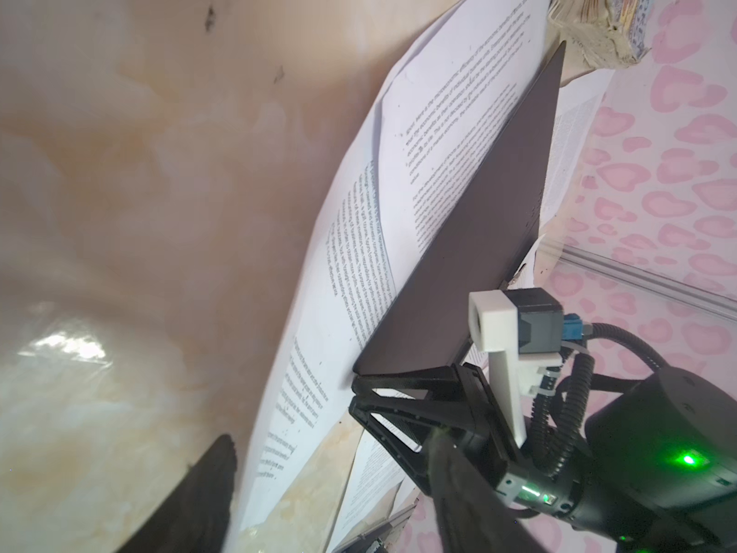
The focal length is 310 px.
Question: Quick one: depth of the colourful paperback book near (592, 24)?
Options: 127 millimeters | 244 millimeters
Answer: 244 millimeters

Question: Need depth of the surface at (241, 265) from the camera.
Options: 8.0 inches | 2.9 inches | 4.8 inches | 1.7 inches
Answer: 4.8 inches

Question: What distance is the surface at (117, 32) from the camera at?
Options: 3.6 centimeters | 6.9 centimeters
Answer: 6.9 centimeters

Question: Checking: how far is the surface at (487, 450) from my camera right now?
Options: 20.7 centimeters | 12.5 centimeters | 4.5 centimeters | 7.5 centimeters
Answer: 20.7 centimeters

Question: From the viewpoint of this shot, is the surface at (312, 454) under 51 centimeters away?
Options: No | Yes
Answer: Yes

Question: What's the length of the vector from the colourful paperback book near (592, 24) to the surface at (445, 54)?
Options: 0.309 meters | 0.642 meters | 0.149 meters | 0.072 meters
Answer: 0.149 meters

